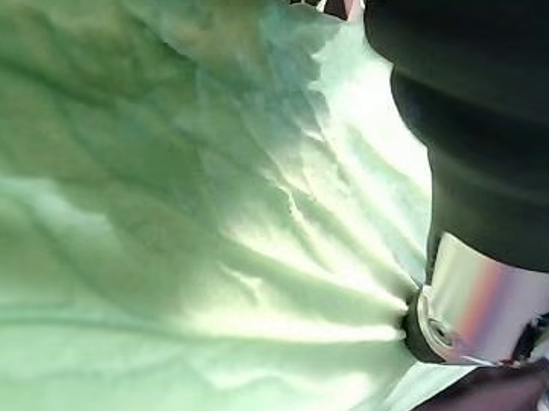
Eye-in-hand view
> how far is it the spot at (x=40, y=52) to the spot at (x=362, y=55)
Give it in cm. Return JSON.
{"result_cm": 6.9}
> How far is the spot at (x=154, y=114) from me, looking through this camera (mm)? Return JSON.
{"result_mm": 88}
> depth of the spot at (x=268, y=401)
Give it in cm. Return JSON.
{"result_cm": 8.5}
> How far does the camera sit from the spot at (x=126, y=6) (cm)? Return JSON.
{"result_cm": 8.4}
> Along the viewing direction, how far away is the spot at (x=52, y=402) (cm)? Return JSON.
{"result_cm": 6.8}
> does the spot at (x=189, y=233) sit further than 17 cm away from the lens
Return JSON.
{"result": false}
